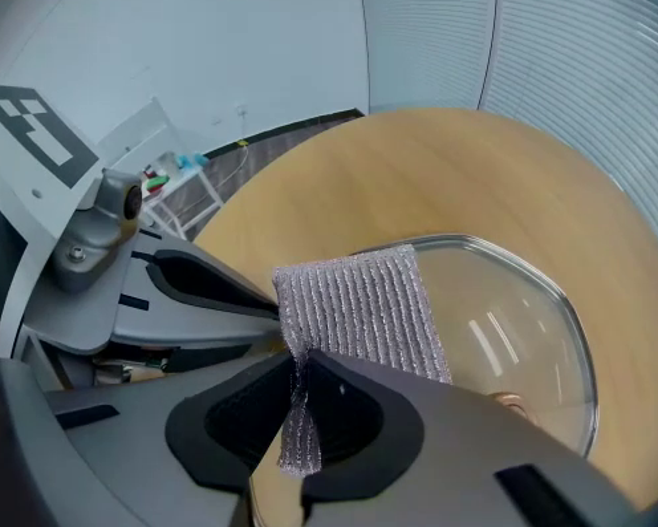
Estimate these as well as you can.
> Find the distance between the surface at (453,158) and the camera.
about 236 mm
> Camera-wise, the surface at (162,174) or the surface at (311,202), which is closer?
the surface at (311,202)
> Of the two, the surface at (250,101) and the surface at (271,263), which one is farther back?
the surface at (250,101)
> Camera-wise, the surface at (250,390) or the surface at (264,247), which is closer?
the surface at (250,390)
> Give the 3D distance separating the surface at (264,247) and the surface at (162,174).
about 1153 mm
> Between the surface at (453,158) and the surface at (311,202), what's the distance?
about 203 mm
